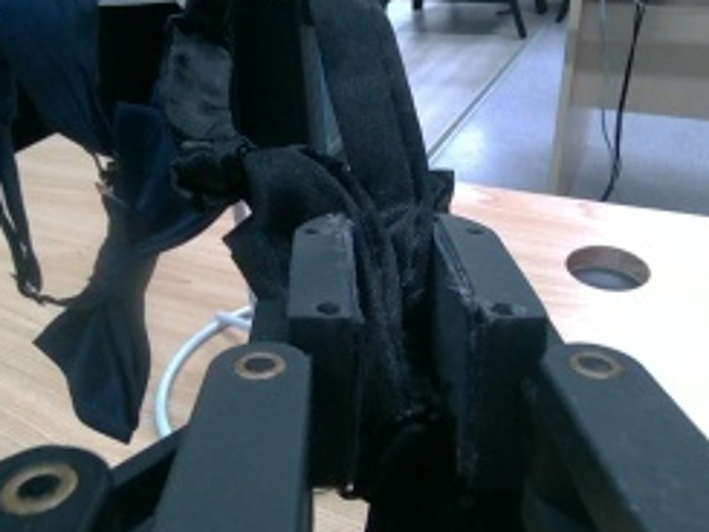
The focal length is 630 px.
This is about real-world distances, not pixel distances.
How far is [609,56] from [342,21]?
4.595ft

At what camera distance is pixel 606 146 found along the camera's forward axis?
1539 millimetres

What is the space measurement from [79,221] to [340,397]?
461mm

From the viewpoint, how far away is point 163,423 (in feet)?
1.003

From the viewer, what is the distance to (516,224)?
17.57 inches

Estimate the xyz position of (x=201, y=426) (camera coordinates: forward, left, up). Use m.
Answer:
(0.061, 0.015, -0.015)

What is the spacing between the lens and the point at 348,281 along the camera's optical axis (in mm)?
83

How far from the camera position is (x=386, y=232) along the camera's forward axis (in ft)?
0.336

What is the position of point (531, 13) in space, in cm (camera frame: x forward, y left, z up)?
(336.8, -95.7, 137.7)

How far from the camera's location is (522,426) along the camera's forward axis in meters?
0.078

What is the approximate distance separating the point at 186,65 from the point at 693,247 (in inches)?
14.61

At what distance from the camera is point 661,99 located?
135.8 cm

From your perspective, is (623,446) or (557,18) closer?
(623,446)

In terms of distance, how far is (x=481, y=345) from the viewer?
0.076 m

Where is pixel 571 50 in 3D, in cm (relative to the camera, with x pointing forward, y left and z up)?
(136.2, -47.4, 47.2)

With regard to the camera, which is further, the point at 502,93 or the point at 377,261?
the point at 502,93

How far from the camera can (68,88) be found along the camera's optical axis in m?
0.165

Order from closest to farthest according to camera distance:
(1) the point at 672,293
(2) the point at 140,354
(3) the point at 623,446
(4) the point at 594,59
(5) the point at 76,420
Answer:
1. (3) the point at 623,446
2. (2) the point at 140,354
3. (5) the point at 76,420
4. (1) the point at 672,293
5. (4) the point at 594,59

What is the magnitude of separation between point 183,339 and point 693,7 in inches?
50.55

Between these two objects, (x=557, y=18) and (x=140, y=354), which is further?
(x=557, y=18)

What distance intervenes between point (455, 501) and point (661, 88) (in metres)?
1.475

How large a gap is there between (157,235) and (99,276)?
25 mm

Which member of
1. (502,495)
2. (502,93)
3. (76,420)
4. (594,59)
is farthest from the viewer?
(502,93)
